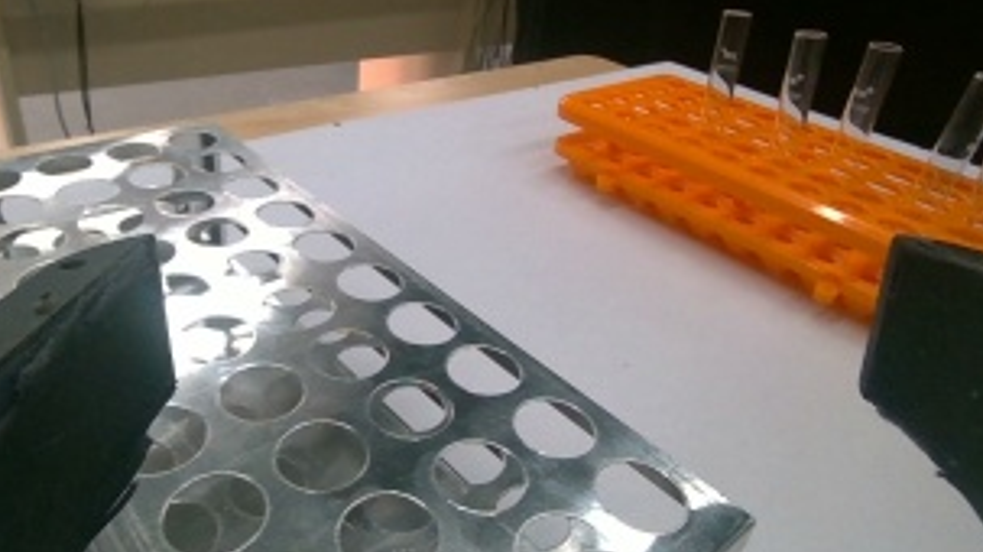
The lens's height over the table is 19 centimeters.
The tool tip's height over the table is 13 centimeters.
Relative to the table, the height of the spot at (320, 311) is 7 centimeters.
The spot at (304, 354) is 7 centimeters above the table.
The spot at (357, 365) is 7 centimeters above the table.
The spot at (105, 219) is 7 centimeters above the table.
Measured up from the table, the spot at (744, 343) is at 0 centimeters.
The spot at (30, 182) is 7 centimeters above the table.
